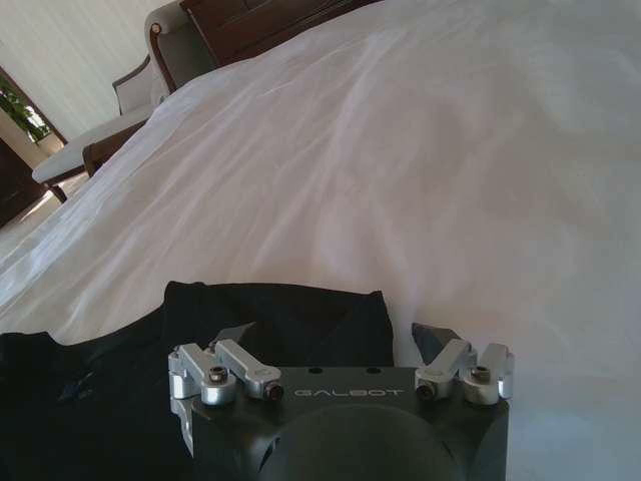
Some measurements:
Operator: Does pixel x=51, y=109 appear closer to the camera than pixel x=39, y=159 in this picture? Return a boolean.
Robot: True
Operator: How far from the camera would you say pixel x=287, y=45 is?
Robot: 97.2 centimeters.
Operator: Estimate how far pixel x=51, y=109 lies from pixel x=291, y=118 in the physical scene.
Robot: 415.9 centimeters.
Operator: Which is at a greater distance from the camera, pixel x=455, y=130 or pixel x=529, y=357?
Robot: Pixel x=455, y=130.
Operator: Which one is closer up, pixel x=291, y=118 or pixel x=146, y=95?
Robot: Pixel x=291, y=118.
